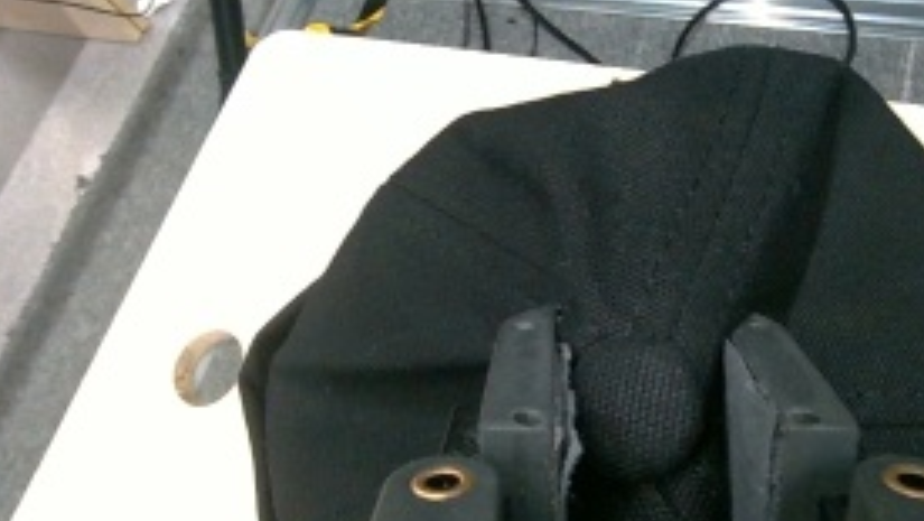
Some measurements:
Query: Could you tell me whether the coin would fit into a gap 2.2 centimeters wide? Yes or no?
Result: no
